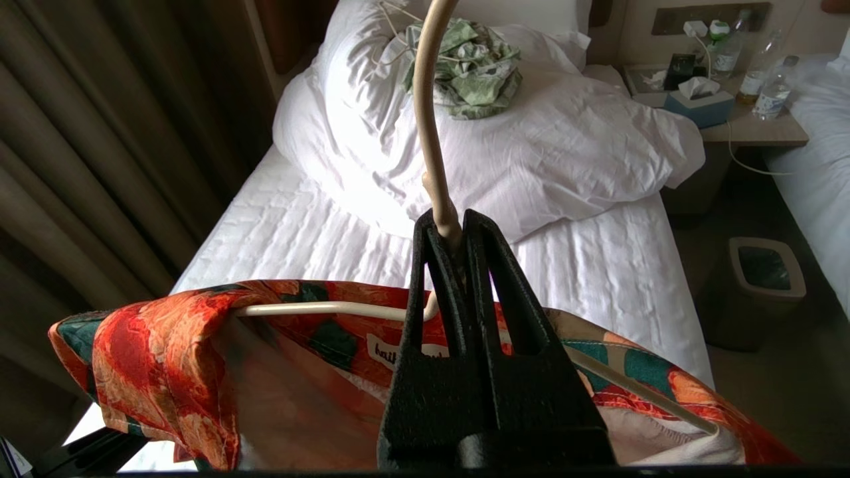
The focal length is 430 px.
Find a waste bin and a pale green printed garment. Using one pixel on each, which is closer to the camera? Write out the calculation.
Waste bin: pixel (751, 294), depth ~ 116.7 cm
Pale green printed garment: pixel (476, 78), depth ~ 88.3 cm
Depths: 88.3 < 116.7
Closer to the camera: pale green printed garment
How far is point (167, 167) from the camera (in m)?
1.684
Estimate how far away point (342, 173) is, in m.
1.106
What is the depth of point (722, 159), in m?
1.375
